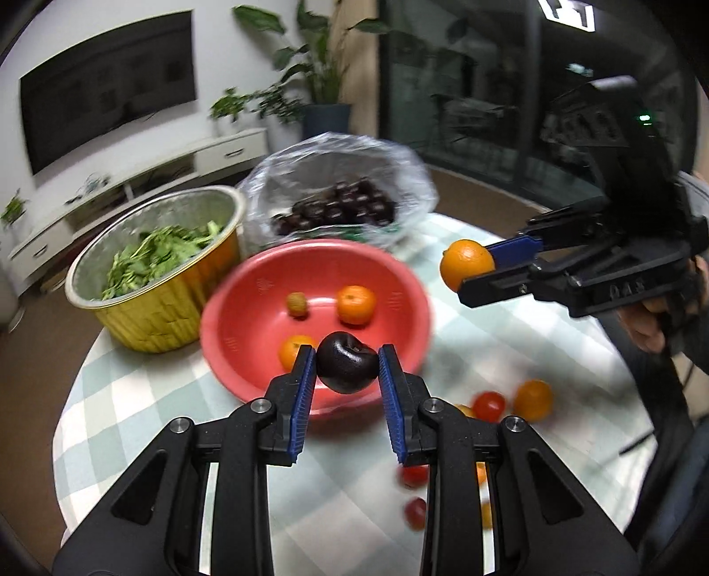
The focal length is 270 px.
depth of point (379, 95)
229.4 cm.
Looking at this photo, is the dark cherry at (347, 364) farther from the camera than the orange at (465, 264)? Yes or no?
No.
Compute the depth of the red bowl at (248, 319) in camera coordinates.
26.4 cm.
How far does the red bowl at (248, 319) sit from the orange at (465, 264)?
20.8 cm.
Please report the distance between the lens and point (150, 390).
21.5 cm.
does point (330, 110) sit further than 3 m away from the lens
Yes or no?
No.
